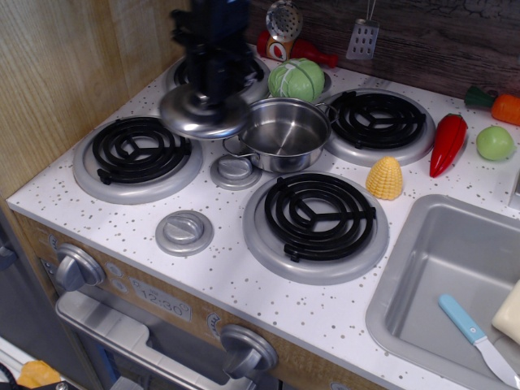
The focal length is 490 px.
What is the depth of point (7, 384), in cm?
25.1
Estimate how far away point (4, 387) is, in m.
0.250
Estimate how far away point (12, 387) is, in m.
0.250
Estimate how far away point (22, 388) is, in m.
0.249
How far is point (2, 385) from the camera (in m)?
0.250
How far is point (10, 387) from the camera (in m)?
0.250
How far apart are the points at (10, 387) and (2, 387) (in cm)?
0.5
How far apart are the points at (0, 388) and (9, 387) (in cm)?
0.4
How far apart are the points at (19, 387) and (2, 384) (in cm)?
0.9
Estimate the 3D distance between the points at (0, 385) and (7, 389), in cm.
0.5
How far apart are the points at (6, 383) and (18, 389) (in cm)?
0.7
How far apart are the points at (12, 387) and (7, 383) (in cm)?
0.4
